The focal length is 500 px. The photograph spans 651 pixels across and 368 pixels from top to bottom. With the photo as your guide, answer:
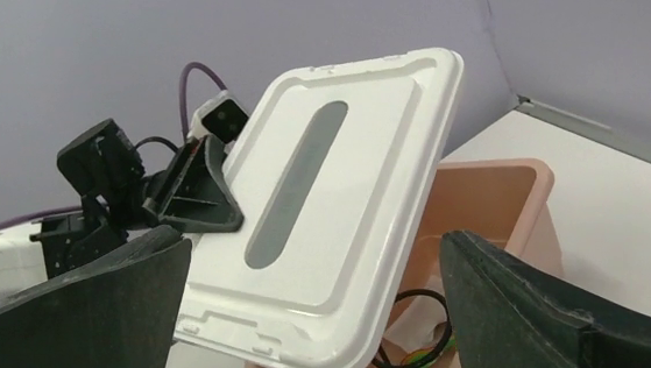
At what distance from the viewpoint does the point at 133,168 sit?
50.0 cm

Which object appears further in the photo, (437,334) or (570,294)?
(437,334)

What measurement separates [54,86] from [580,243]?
0.684m

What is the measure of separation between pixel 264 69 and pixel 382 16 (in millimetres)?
194

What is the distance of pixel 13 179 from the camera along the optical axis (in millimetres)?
695

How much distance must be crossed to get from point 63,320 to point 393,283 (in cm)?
24.3

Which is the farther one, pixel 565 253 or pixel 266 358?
pixel 565 253

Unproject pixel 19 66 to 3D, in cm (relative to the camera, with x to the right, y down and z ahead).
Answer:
(-40.0, -15.3, 64.5)

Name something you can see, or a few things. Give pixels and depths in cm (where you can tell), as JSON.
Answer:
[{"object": "black wire ring", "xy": [414, 306]}, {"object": "lid", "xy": [332, 212], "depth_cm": 35.2}, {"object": "tub", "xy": [501, 206], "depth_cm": 54.4}]

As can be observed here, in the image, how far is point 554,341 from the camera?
79mm

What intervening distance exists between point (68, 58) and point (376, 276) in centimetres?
55.9

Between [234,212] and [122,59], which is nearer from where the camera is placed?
[234,212]

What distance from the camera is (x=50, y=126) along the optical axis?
682 millimetres

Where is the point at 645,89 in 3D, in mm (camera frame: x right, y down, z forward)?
(374, -111, 582)

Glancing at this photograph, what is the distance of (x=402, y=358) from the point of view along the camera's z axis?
0.553 metres

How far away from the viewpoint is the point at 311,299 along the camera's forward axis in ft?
1.030

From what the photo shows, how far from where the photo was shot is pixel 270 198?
0.400 m

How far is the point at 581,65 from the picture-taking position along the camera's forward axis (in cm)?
65.7
